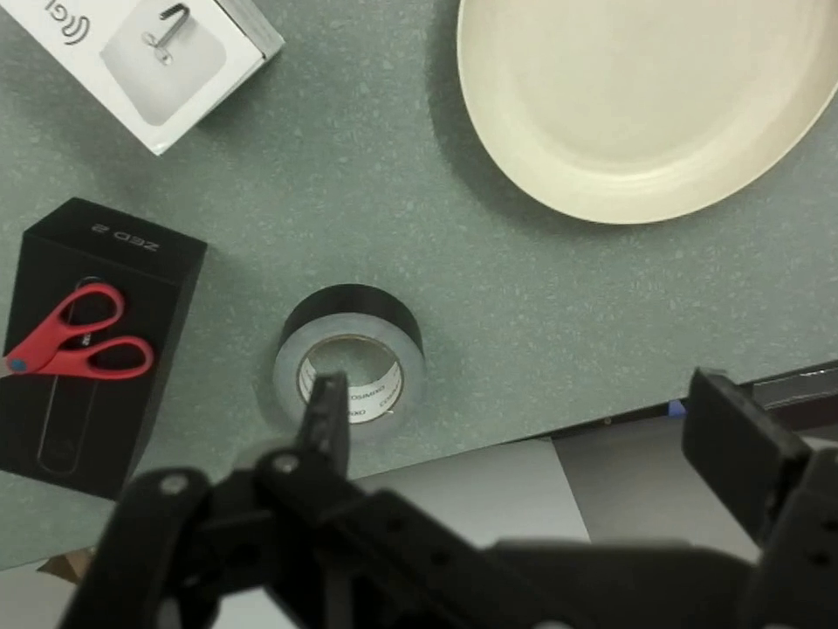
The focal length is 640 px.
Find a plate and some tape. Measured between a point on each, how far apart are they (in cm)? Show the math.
Plate: pixel (649, 192), depth ≈ 45.8 cm
Tape: pixel (353, 300), depth ≈ 47.8 cm
Gap across the image ≈ 22.6 cm
Depth gap = 47.8 − 45.8 = 2.0 cm
Straight-line distance = √(gap across the image² + depth gap²) = √(22.6² + 2.0²) = 22.7 cm
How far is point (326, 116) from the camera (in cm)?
44.6
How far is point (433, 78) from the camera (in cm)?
43.6
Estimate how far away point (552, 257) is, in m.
0.498
